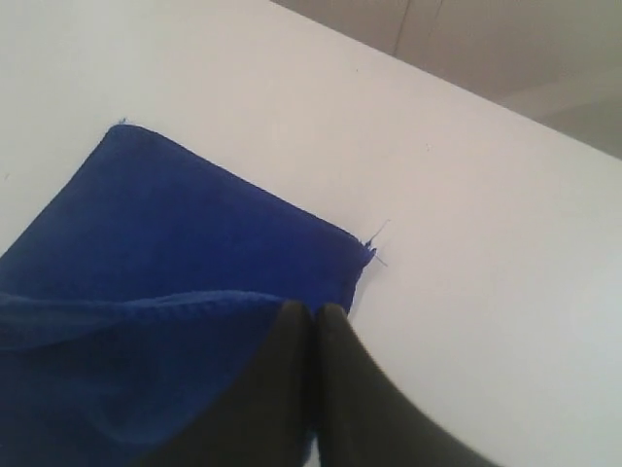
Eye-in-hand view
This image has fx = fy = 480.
farther of the surface at (205,284) and the surface at (381,130) = surface at (381,130)
measured distance the surface at (536,50) to the surface at (205,284) (mm) = 408
excess range of the surface at (536,50) relative to the surface at (576,331) (mm) = 82
camera depth of the surface at (136,194) (mm) = 447
the surface at (476,132) depth (from camera) (mm) = 508
the surface at (107,96) depth from viewpoint (mm) = 502
